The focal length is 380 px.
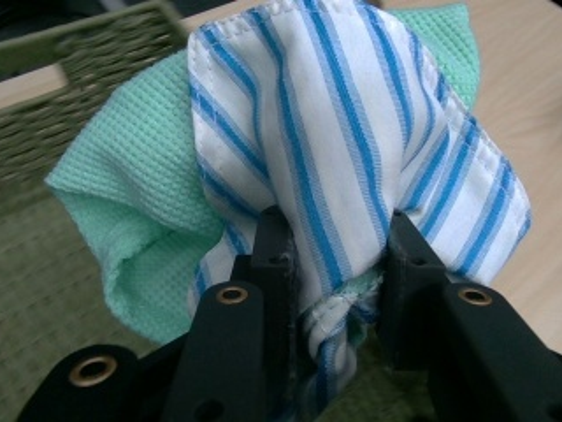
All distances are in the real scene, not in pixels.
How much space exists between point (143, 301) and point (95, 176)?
0.046m

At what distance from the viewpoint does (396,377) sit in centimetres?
27.2

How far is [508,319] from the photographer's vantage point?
61mm

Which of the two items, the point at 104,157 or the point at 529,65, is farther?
the point at 529,65

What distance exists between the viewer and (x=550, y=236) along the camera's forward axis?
34.1 cm

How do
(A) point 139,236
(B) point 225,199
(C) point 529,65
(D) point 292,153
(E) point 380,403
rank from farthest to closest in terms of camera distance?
(C) point 529,65, (E) point 380,403, (A) point 139,236, (B) point 225,199, (D) point 292,153

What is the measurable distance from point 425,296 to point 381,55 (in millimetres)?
57

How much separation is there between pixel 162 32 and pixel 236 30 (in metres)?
0.235

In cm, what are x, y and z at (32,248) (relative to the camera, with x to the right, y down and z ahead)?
(-19.3, 2.9, 30.2)

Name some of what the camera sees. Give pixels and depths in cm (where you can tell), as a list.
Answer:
- striped cloth (346, 132): 8.5 cm
- green cloth (143, 211)

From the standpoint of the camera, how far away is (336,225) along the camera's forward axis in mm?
85

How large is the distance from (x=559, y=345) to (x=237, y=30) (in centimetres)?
34.0

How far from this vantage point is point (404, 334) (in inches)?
3.05

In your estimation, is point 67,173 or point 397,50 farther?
point 67,173

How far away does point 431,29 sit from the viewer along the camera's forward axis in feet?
0.429

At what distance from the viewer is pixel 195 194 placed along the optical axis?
0.114m

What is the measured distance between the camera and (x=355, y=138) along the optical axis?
0.085m

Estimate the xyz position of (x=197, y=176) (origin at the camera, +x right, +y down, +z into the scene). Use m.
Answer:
(-0.024, -0.010, 0.111)
